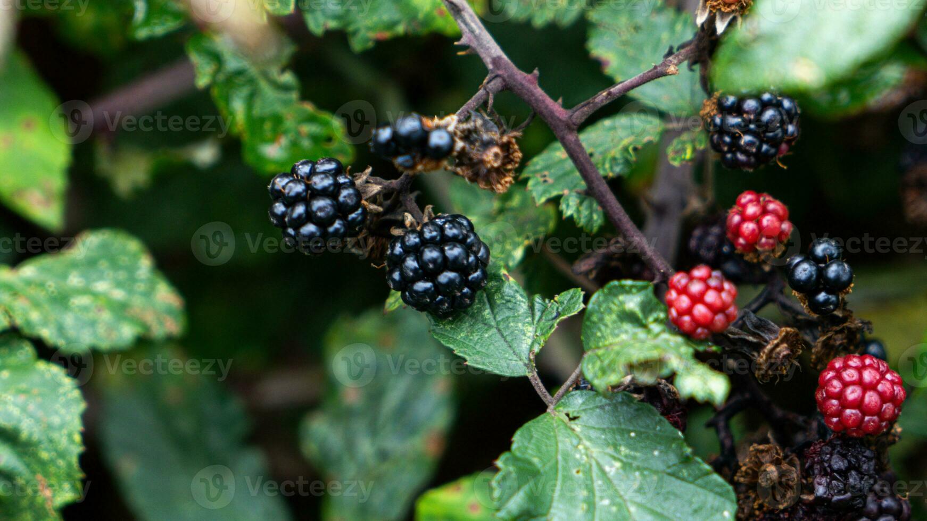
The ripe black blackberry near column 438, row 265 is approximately 1.7 cm in width.
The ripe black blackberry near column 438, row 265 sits 14.8 cm from the camera.
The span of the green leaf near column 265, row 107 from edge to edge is 2.4 cm.
